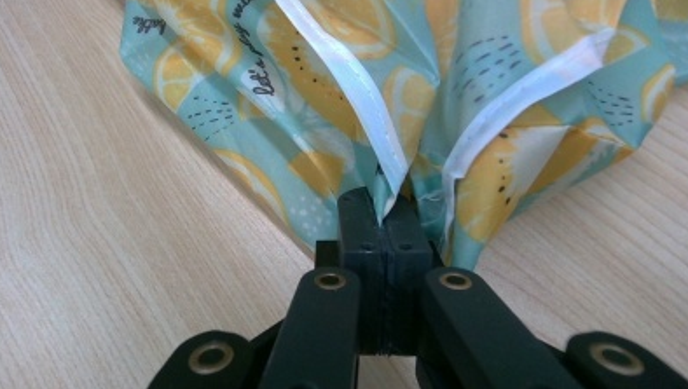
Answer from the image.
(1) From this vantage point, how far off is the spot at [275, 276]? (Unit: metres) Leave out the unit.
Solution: 0.119
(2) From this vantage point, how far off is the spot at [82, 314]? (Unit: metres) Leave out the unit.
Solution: 0.116
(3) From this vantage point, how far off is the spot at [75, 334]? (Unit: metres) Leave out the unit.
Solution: 0.114
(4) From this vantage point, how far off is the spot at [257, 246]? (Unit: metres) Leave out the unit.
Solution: 0.123
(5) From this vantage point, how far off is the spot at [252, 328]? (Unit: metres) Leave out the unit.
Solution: 0.113
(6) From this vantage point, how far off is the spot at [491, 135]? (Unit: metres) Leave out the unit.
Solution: 0.080
